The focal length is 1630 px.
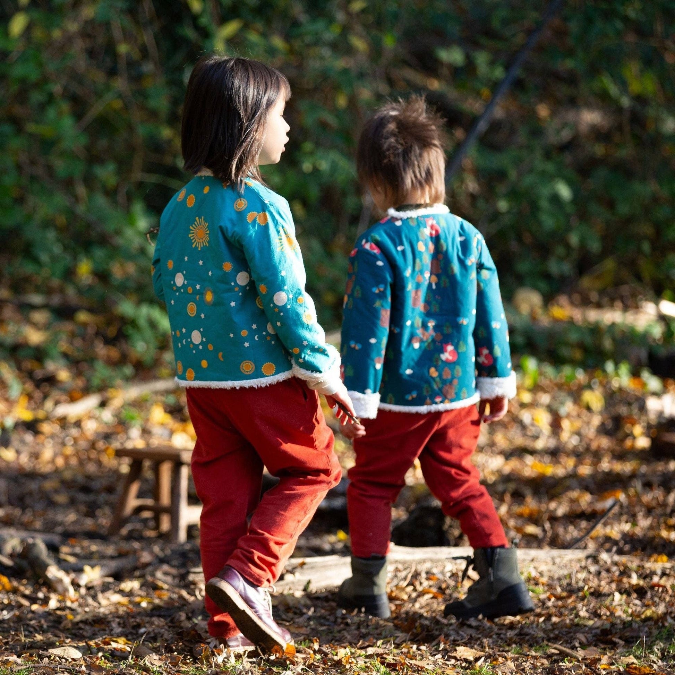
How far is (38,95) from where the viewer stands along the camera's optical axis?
14.4 meters

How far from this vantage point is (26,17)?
1309 centimetres

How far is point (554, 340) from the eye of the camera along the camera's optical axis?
48.2 feet

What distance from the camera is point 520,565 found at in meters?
6.86

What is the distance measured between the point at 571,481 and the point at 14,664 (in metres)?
5.21

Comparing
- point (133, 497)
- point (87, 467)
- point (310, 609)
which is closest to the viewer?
point (310, 609)

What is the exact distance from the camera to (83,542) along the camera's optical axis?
8.19 meters

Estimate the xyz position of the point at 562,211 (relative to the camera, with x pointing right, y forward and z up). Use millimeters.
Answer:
(2316, 16844, 1304)

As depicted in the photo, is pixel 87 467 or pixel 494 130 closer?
pixel 87 467

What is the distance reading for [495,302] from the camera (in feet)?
20.0

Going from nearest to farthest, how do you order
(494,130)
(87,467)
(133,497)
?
(133,497) < (87,467) < (494,130)

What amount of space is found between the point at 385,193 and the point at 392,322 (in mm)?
510

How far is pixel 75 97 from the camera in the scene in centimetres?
1515

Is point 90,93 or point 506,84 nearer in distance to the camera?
point 506,84

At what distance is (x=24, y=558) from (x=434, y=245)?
2.52 m

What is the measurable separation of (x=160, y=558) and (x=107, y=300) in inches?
295

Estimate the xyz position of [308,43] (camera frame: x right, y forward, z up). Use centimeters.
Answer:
(-25, 1419, 255)

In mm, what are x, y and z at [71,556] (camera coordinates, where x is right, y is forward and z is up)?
(-1235, 7598, -1021)

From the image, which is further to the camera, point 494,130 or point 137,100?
point 494,130

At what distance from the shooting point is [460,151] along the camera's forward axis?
1233cm

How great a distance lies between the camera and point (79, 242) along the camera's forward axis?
15.5 m

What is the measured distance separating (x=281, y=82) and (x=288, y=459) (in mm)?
1168

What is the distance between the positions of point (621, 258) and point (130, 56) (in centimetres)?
596
